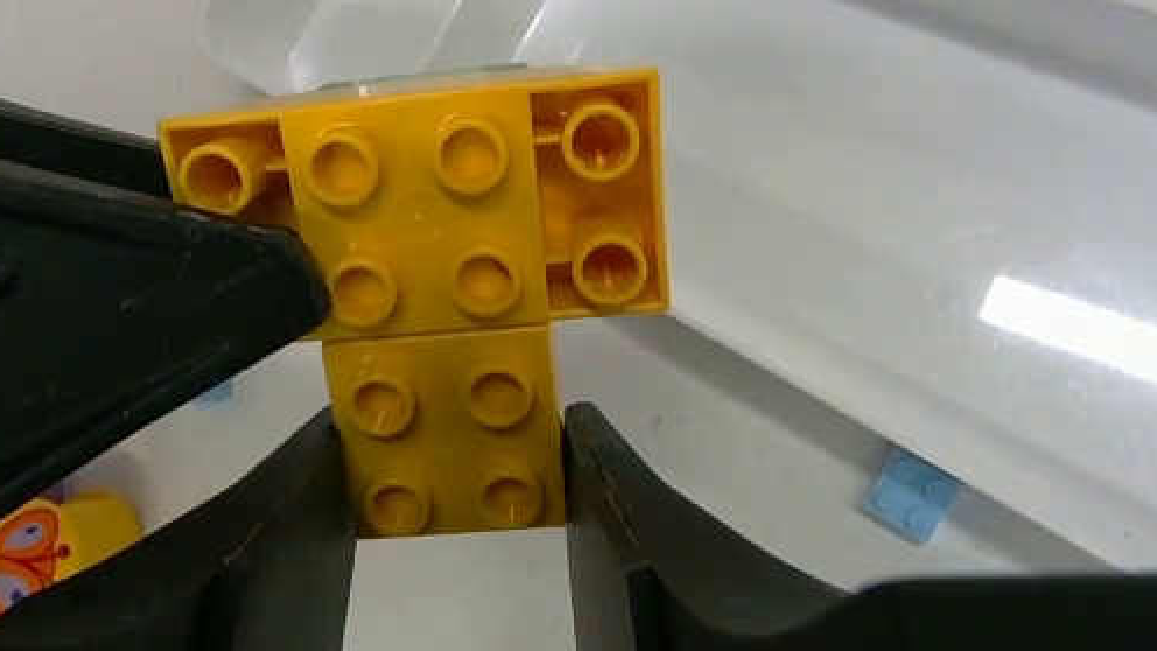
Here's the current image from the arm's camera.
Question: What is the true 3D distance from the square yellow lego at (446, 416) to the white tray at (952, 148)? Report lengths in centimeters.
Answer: 16.4 centimeters

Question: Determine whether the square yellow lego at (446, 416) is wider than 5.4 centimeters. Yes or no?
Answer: no

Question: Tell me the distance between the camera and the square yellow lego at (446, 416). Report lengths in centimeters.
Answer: 12.7 centimeters

